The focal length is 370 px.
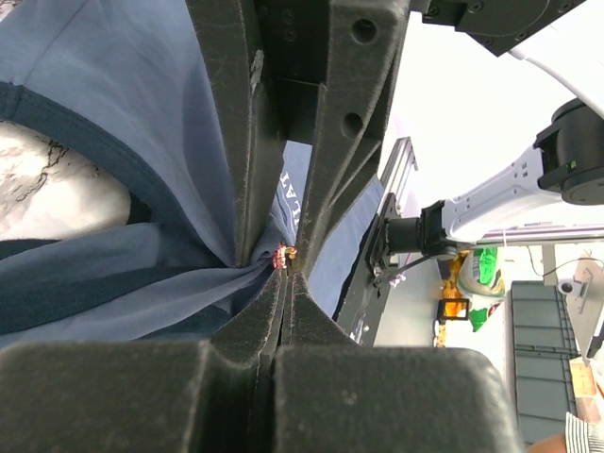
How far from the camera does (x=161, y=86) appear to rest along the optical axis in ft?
0.787

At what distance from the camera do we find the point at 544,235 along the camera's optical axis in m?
0.825

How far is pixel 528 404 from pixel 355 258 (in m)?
2.201

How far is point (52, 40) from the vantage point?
0.189 m

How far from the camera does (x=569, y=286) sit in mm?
941

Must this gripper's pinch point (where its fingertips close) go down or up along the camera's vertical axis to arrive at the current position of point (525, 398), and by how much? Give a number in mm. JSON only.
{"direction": "down", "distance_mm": 963}

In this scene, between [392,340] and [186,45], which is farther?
[392,340]

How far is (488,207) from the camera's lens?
1.539ft

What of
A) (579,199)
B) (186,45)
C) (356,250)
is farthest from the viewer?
(356,250)

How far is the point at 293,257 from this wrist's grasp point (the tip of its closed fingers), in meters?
0.016

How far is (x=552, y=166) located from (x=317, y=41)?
1.142 feet

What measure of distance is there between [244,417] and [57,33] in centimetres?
22.5

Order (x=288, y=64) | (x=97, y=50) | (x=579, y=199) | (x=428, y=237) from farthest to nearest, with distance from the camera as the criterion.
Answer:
(x=428, y=237) > (x=579, y=199) > (x=97, y=50) > (x=288, y=64)

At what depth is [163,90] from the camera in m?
0.241

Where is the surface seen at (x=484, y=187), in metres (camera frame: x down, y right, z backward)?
(-0.057, 0.236, -0.482)

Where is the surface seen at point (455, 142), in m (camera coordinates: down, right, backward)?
(-0.199, 0.338, -0.825)

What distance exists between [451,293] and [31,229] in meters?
1.055

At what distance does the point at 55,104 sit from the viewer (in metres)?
0.180

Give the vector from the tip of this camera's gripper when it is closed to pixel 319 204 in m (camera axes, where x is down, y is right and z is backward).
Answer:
(-0.030, 0.012, -0.003)

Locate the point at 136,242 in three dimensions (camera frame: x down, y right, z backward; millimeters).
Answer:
(6, -95, -207)

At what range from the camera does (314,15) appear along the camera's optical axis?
0.127 m

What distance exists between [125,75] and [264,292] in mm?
178

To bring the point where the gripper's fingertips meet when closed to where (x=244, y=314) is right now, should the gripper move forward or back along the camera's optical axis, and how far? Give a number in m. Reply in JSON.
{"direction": "back", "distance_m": 0.052}

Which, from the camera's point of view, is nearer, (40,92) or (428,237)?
(40,92)

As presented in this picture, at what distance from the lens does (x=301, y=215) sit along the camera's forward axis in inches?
6.14

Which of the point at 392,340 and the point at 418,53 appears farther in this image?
the point at 418,53
